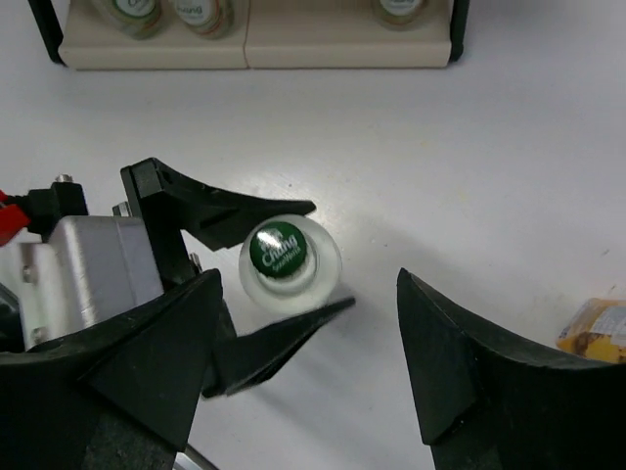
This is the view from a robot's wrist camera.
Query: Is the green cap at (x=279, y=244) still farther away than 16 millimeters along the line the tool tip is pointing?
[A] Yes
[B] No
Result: A
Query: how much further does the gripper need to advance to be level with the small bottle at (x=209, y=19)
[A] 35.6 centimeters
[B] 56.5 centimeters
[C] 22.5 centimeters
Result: A
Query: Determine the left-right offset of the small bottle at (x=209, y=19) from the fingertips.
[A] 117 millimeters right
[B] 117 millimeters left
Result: B
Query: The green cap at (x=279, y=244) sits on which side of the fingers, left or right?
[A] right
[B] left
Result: B
